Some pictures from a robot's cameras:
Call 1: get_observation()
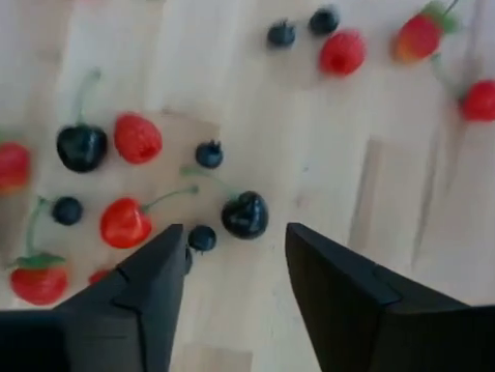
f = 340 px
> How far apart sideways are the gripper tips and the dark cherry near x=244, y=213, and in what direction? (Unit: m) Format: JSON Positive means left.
{"left_m": -0.007}
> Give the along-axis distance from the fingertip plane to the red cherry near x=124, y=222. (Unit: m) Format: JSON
{"value_m": 0.052}
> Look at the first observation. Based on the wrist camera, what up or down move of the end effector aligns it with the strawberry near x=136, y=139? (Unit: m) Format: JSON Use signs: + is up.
{"up_m": 0.019}
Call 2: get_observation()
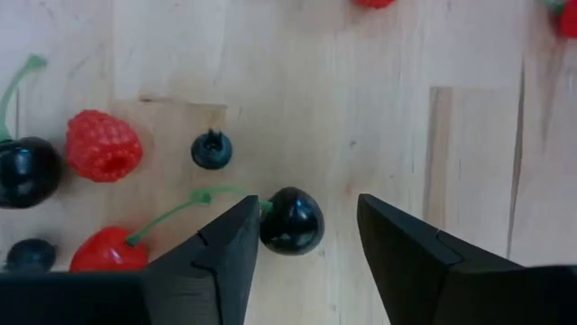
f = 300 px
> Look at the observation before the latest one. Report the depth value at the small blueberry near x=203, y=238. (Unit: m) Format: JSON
{"value_m": 0.181}
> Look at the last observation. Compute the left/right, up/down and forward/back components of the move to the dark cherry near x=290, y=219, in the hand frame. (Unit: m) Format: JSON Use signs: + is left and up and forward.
{"left_m": 0.009, "up_m": -0.003, "forward_m": -0.001}
